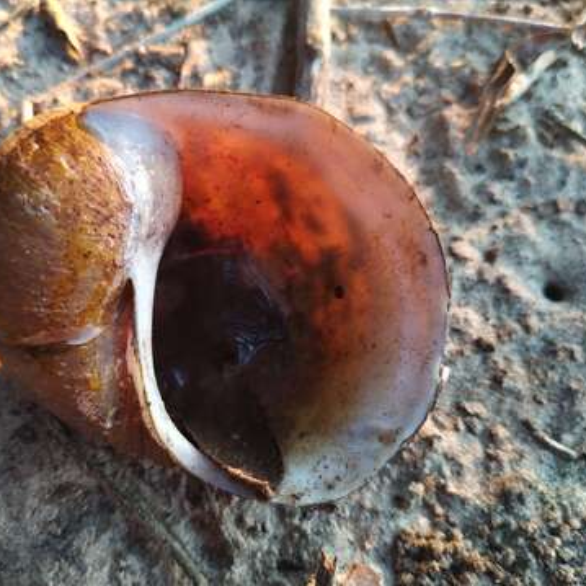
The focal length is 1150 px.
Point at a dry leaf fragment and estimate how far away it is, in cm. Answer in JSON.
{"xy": [511, 80], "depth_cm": 13.2}
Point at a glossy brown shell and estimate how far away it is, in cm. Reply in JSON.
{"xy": [226, 193], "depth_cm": 11.2}
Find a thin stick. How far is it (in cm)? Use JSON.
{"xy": [550, 443], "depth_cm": 11.1}
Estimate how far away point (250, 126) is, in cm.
10.6
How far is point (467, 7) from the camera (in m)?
0.138
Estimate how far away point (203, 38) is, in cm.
13.2
